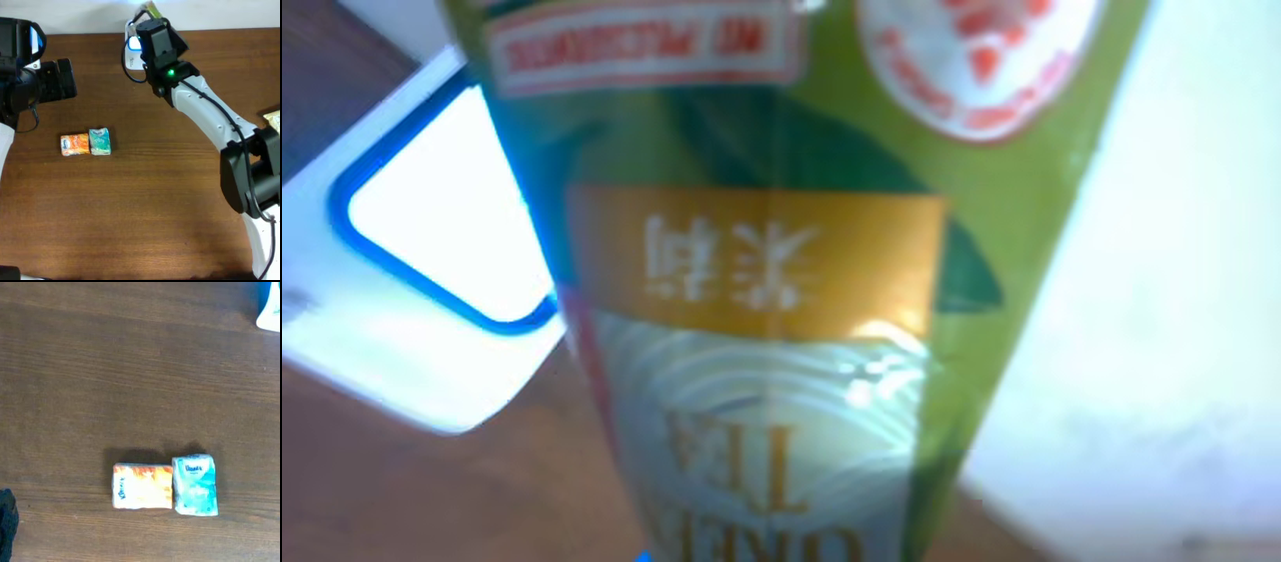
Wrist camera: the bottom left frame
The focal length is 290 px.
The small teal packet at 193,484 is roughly 53 mm across.
